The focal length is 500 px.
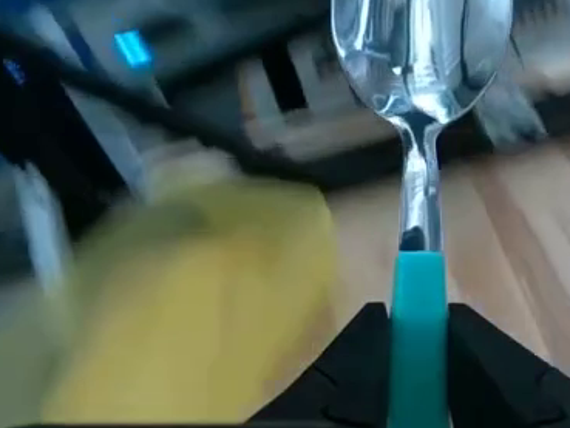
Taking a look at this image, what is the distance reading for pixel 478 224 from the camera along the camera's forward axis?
0.38m

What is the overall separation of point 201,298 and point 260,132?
9.21 inches

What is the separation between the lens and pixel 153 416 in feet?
1.16

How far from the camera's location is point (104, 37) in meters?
0.90

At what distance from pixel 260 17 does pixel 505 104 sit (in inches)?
17.41

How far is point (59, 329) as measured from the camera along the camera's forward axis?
419mm

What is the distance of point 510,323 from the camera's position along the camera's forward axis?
0.31 meters

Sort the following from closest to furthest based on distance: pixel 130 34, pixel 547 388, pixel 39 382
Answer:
1. pixel 547 388
2. pixel 39 382
3. pixel 130 34

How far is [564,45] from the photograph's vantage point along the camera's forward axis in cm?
55.1

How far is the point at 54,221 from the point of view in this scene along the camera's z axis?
1.540ft

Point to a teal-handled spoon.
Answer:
(419, 146)

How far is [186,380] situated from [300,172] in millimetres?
203

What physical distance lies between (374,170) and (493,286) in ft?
0.55

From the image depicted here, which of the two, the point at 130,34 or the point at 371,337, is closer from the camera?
the point at 371,337

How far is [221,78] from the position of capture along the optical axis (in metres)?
0.76

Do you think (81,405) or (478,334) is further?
(81,405)

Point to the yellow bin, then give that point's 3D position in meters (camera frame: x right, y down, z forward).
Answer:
(169, 291), at (-0.097, 0.067, 0.451)

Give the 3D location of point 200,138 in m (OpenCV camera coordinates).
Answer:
(-0.069, -0.064, 0.446)

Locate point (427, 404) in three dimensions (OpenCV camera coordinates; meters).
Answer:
(0.026, 0.035, 0.088)
